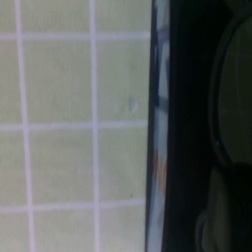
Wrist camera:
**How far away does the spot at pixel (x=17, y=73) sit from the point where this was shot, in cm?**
Its depth is about 18.0 centimetres.

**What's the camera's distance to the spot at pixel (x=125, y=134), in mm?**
Roughly 190 millimetres.

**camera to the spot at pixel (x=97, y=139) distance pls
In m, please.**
Approximately 0.189 metres.

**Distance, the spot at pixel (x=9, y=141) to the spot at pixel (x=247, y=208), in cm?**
Around 14.2 centimetres, point to point.

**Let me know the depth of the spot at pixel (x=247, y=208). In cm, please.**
It's 8.4 centimetres away.

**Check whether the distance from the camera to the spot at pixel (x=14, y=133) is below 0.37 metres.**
Yes.

